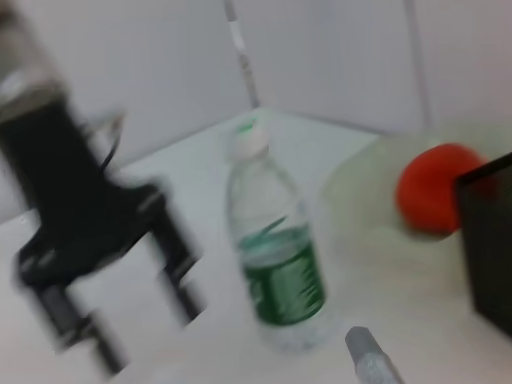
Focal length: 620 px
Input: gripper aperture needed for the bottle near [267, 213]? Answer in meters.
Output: I'd estimate 0.057 meters.
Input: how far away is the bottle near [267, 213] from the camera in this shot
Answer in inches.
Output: Estimated at 17.5 inches.
